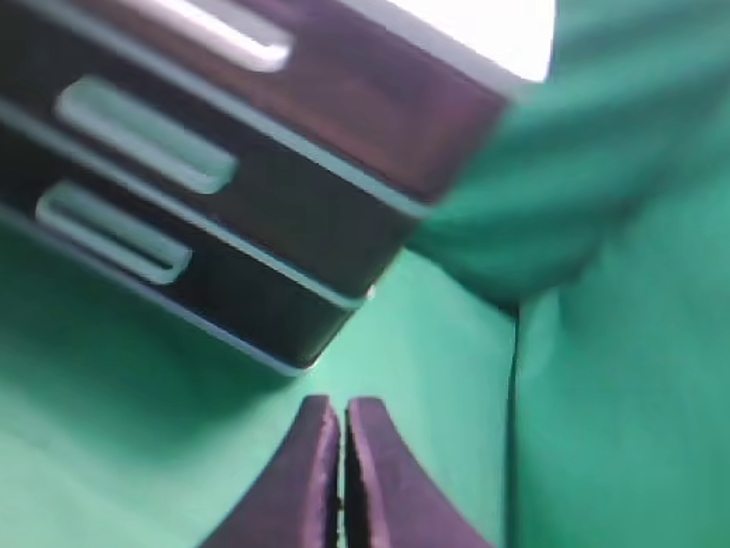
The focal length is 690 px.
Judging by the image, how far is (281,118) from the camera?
377 mm

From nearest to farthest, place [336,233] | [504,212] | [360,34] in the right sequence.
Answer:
[360,34]
[336,233]
[504,212]

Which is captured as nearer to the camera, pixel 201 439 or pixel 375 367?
pixel 201 439

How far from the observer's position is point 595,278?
66.1 centimetres

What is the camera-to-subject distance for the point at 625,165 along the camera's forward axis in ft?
2.060

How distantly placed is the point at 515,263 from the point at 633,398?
8.11 inches

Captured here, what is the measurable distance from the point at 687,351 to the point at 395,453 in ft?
1.586

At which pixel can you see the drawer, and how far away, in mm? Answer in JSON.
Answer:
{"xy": [243, 62], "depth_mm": 359}

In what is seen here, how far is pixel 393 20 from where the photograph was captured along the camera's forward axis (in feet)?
1.102

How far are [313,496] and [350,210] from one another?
1.073 feet

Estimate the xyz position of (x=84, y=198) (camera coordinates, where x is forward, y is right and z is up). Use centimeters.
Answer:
(44.8, -18.4, 4.9)

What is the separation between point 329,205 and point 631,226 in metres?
0.360

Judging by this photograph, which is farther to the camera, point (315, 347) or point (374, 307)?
point (374, 307)

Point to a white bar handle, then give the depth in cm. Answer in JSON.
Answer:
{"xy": [180, 6], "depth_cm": 34.7}

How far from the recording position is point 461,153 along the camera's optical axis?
371 millimetres

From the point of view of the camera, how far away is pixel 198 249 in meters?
0.453

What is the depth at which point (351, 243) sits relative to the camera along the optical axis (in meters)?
0.421

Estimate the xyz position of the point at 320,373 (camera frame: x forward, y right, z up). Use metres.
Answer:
(0.551, -0.035, -0.078)

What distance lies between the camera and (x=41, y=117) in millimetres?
418
